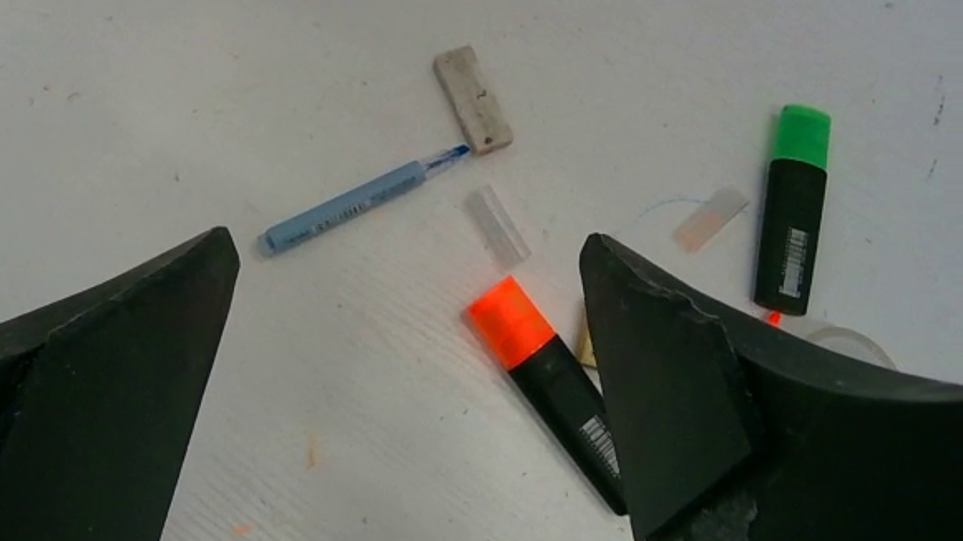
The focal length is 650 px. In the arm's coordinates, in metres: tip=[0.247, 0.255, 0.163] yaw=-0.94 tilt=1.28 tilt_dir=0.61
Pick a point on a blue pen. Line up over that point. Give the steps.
Blue pen: at (351, 204)
Spot straight below the gripper: (393, 343)
Offset right in the picture ≈ -0.021 m
Offset up in the picture ≈ 0.060 m
Picture right, in the arm's axes = (cos(yaw), sin(yaw)) = (cos(-0.94), sin(-0.94)) = (0.590, -0.808)
Picture up, in the arm's axes = (-sin(yaw), cos(yaw)) = (0.808, 0.590)
Move = offset right × picture right + offset up × picture up = -0.021 × (0.590, -0.808) + 0.060 × (0.808, 0.590) = (0.036, 0.052) m
Goal = tip + move = (0.247, 0.255) + (0.036, 0.052) = (0.283, 0.307) m
Length of the move = √(0.036² + 0.052²) = 0.063 m
Lined up already (within 0.02 m)? 0.063 ≥ 0.02, so no
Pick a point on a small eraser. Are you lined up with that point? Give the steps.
Small eraser: at (475, 105)
Spot straight below the gripper: (393, 343)
Offset right in the picture ≈ 0.036 m
Offset up in the picture ≈ 0.111 m
Picture right, in the arm's axes = (cos(yaw), sin(yaw)) = (cos(-0.94), sin(-0.94)) = (0.590, -0.808)
Picture up, in the arm's axes = (-sin(yaw), cos(yaw)) = (0.808, 0.590)
Move = offset right × picture right + offset up × picture up = 0.036 × (0.590, -0.808) + 0.111 × (0.808, 0.590) = (0.111, 0.036) m
Goal = tip + move = (0.247, 0.255) + (0.111, 0.036) = (0.358, 0.291) m
Length of the move = √(0.111² + 0.036²) = 0.117 m
Lined up (within 0.02 m)? 0.117 ≥ 0.02, so no
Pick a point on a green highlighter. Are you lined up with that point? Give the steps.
Green highlighter: at (796, 180)
Spot straight below the gripper: (393, 343)
Offset right in the picture ≈ 0.192 m
Offset up in the picture ≈ 0.079 m
Picture right, in the arm's axes = (cos(yaw), sin(yaw)) = (cos(-0.94), sin(-0.94)) = (0.590, -0.808)
Picture up, in the arm's axes = (-sin(yaw), cos(yaw)) = (0.808, 0.590)
Move = offset right × picture right + offset up × picture up = 0.192 × (0.590, -0.808) + 0.079 × (0.808, 0.590) = (0.177, -0.109) m
Goal = tip + move = (0.247, 0.255) + (0.177, -0.109) = (0.424, 0.146) m
Length of the move = √(0.177² + (-0.109)²) = 0.208 m
Lined up (within 0.02 m)? 0.208 ≥ 0.02, so no
